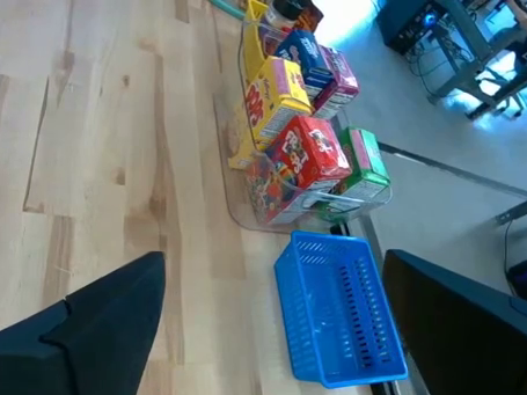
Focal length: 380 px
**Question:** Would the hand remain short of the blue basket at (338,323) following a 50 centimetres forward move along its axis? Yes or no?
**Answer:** No.

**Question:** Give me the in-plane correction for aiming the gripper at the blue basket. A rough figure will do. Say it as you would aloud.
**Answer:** Nine centimetres to the right, then twenty-three centimetres down.

